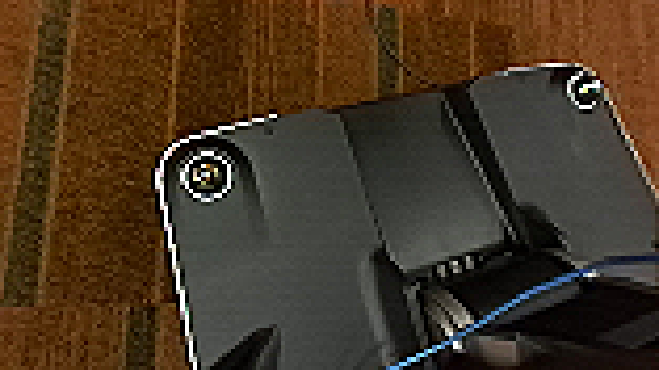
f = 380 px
* **depth of the surface at 14,309:** 617 mm
* **the surface at 316,149 z distance from camera:** 457 mm
* **distance from the surface at 316,149 to the surface at 136,224:** 399 mm
* **direct distance the surface at 6,241–the surface at 367,283:** 603 mm
